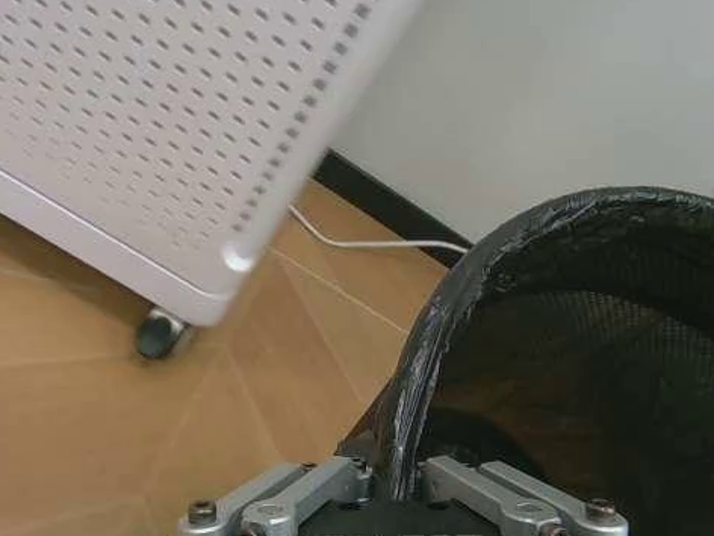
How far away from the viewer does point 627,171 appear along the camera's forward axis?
0.90 meters

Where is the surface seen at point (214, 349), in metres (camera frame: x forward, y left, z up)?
(0.624, 0.151, -0.086)

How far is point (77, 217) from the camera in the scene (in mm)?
512

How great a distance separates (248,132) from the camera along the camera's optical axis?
0.44 meters

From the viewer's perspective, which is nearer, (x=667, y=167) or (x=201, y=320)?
(x=201, y=320)

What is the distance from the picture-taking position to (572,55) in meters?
0.84

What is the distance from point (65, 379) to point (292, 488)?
43.3 cm

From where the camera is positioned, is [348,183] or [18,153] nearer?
[18,153]

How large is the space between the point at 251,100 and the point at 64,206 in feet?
0.66

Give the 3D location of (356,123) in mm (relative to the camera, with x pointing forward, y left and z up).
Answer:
(948, 1, 224)

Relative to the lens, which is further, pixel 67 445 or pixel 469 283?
pixel 67 445

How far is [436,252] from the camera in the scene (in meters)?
1.02

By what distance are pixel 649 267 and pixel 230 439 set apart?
41.7cm

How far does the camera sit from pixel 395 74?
0.90 metres

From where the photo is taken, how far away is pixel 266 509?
0.433 feet

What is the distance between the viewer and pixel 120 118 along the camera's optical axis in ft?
1.49

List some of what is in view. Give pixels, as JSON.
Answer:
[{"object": "bin", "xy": [620, 352]}]

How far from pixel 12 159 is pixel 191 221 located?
15.6 centimetres
